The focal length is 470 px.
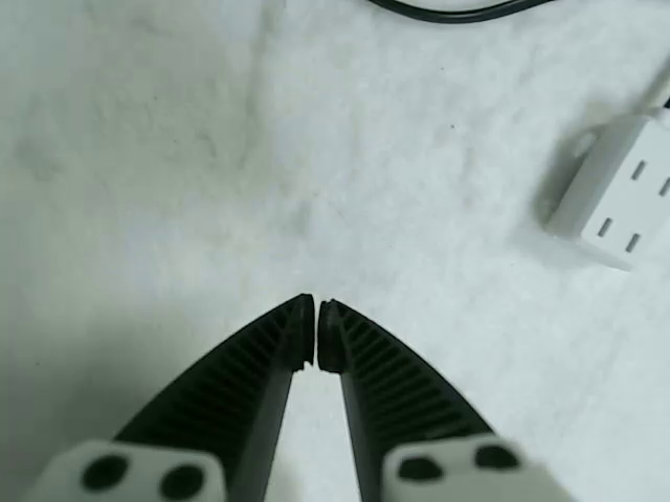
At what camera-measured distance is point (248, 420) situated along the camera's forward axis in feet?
0.28

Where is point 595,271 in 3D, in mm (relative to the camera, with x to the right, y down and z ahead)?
(99, 8, 187)

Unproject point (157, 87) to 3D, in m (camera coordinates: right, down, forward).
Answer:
(-0.067, -0.059, 0.169)

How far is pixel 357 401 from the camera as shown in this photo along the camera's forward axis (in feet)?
0.30

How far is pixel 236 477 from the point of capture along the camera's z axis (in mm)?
74

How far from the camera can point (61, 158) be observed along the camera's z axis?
0.559ft

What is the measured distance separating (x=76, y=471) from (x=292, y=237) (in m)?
0.12

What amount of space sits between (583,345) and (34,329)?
0.703 ft

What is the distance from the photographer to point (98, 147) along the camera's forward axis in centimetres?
17.1

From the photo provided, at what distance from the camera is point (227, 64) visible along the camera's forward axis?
169 mm

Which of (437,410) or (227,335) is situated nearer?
(437,410)

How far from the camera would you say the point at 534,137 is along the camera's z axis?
17.8 cm

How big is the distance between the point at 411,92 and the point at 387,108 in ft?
0.03

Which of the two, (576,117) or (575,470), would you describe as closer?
(576,117)

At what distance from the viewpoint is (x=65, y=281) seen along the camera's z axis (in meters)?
0.18

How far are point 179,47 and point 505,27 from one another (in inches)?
4.60

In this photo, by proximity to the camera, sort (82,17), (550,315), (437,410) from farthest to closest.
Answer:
(550,315) > (82,17) > (437,410)

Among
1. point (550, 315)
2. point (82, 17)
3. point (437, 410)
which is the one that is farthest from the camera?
point (550, 315)

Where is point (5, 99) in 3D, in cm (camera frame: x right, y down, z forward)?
(-12.0, -5.4, 16.7)

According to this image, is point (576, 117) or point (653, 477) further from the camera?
point (653, 477)

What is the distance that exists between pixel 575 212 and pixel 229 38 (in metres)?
0.14

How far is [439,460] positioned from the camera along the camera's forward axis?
0.242ft

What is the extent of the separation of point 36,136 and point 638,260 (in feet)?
0.71
